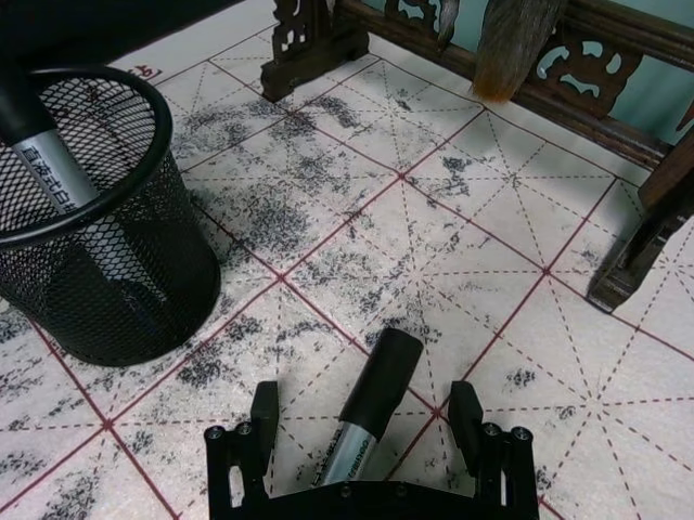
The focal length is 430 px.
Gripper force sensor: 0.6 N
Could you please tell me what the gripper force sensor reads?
The gripper force sensor reads 0.6 N.
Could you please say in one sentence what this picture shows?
A robot gripper is positioned around a black and silver marker on a white, red-lined grid mat, with a black mesh cup holding another marker and a dark wooden stand with hanging brushes nearby.
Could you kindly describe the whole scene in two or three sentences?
A white surface marked with red lines, dashed guides and dark ink-like smudges fills most of the view. A black mesh cup with a marker inside stands on the left, and a carved dark wooden stand with brushes hanging from it is at the upper right. At the bottom, the black jaws of a gripper sit on either side of another marker.
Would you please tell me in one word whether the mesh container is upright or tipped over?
Upright
is the camera less than 9 cm away from the spot at (637, 270)
Answer yes or no.
no
Estimate the camera's range to the marker at (380, 379). Give it in cm. A rough figure will do. Reply in plain English.
It's roughly 17 cm from the lens.
In terms of depth, which comes first from the camera: the spot at (677, 420) or the spot at (471, 134)? Reply in plain English.
The spot at (677, 420) is the nearer one.
